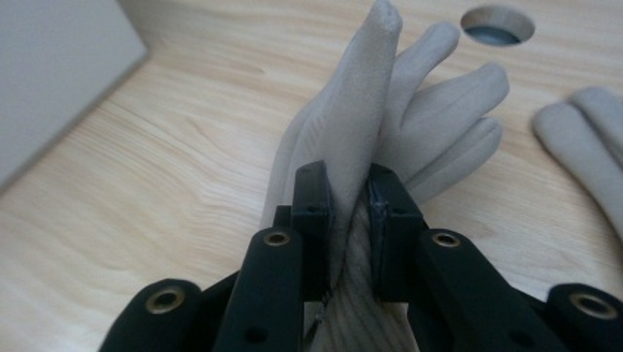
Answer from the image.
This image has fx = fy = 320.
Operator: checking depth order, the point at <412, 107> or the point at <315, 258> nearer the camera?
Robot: point at <315, 258>
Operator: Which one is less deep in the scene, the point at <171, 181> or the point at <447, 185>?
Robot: point at <447, 185>
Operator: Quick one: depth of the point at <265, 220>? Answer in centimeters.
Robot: 16
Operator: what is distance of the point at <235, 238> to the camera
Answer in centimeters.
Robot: 16
